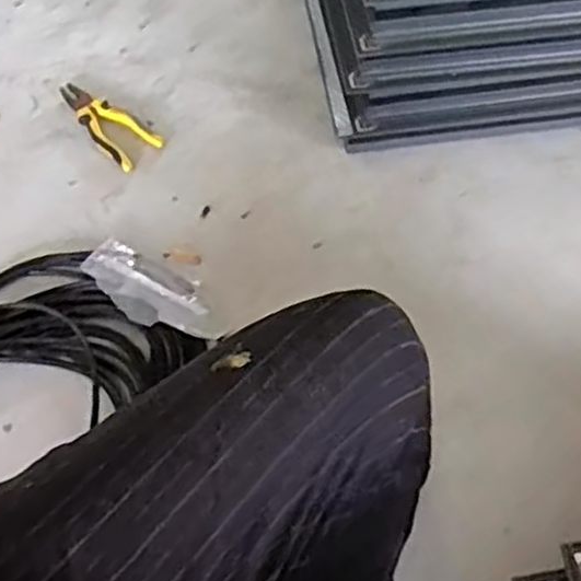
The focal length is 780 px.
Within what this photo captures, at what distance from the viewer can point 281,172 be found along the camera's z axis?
1.09m

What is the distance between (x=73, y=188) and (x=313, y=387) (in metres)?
0.76

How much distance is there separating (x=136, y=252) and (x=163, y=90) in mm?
291

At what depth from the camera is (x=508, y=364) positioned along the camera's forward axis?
3.118 feet

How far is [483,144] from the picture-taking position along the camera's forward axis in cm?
110.5

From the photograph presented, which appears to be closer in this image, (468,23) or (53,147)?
(468,23)

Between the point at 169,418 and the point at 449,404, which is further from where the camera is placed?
the point at 449,404

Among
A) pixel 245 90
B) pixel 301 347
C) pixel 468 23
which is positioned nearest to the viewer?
pixel 301 347

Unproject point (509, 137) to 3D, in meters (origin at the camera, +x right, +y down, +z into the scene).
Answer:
(0.322, -0.225, 1.112)

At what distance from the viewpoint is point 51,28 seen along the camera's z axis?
4.030 ft

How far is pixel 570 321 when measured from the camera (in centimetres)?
96.9

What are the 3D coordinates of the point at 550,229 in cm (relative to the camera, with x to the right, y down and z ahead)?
(35.5, -8.3, 103.7)

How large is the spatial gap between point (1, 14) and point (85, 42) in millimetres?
147

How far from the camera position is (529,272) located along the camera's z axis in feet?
3.31

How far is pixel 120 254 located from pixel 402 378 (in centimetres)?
65.1

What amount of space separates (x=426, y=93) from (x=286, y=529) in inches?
29.39

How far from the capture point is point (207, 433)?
41.6cm

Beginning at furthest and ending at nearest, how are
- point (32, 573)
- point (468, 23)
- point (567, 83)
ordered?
point (567, 83)
point (468, 23)
point (32, 573)

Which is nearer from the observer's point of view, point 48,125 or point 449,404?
point 449,404

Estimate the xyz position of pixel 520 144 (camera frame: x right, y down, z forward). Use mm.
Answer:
(336, -212, 1105)

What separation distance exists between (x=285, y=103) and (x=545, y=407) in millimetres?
574

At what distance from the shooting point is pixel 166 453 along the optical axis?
41.4cm

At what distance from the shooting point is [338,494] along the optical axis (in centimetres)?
43.3
